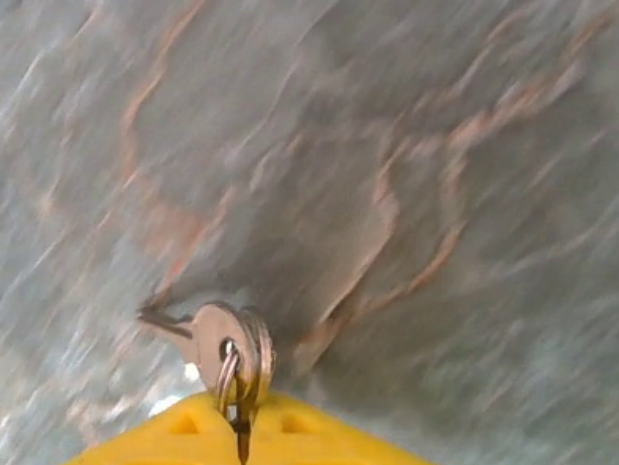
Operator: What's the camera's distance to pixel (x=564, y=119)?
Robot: 75 millimeters.
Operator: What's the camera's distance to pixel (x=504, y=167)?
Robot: 79 millimeters.
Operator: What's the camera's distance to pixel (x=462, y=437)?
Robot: 97 millimeters.
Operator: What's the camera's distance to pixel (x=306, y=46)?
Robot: 78 millimeters.
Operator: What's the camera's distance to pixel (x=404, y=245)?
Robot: 86 millimeters.
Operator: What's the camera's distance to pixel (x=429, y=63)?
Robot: 76 millimeters.
